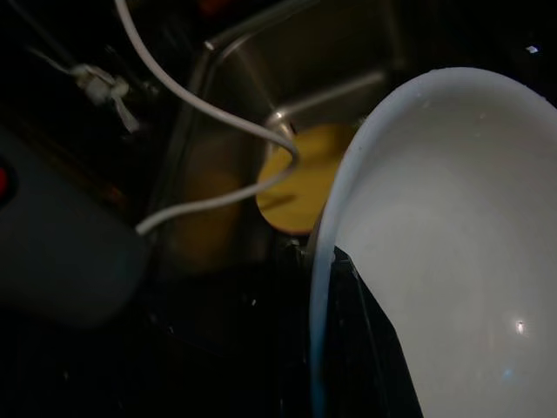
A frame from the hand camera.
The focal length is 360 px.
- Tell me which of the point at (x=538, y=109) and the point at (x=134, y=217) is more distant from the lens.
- the point at (x=134, y=217)
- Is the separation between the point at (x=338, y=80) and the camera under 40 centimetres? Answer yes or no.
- no
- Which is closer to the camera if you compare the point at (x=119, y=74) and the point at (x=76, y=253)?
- the point at (x=76, y=253)
